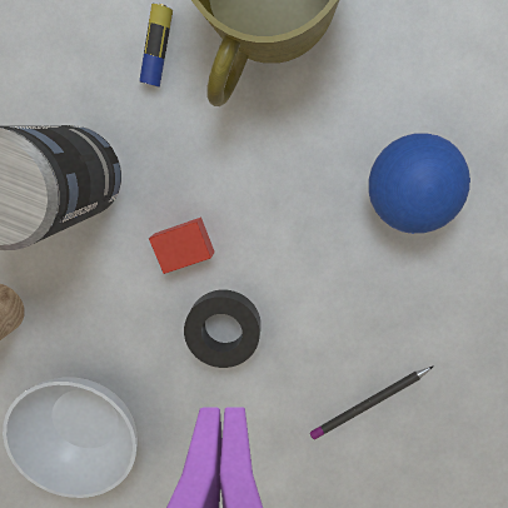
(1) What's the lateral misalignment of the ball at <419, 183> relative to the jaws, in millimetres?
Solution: 107 millimetres right.
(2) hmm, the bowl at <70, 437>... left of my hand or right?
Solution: Left.
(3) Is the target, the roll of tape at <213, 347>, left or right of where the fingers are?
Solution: Left.
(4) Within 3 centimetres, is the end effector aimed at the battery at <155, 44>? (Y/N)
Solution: N.
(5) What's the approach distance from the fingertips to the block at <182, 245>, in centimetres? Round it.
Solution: About 26 centimetres.
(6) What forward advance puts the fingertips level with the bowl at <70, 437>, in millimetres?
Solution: About 232 millimetres.
